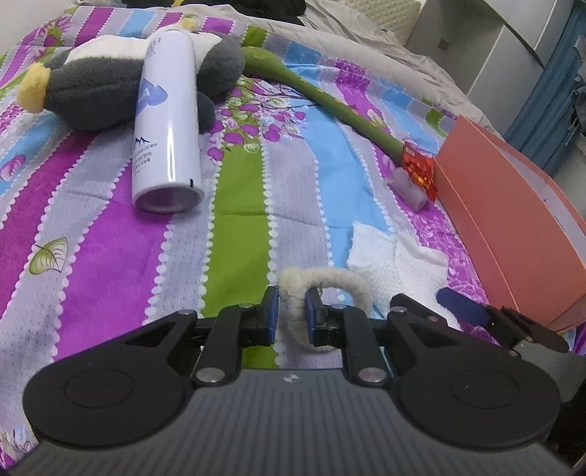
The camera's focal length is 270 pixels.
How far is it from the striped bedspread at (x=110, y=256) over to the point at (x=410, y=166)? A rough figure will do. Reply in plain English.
About 36 cm.

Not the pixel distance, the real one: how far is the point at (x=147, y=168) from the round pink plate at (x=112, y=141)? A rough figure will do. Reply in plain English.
I can't spot any round pink plate.

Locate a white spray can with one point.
(x=167, y=121)

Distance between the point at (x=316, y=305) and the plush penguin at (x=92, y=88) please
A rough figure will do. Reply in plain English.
roughly 28 cm

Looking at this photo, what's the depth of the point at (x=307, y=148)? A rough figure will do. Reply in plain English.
About 32 cm.

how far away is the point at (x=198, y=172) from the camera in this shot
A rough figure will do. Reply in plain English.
The camera is 20 cm from the point at (x=198, y=172).

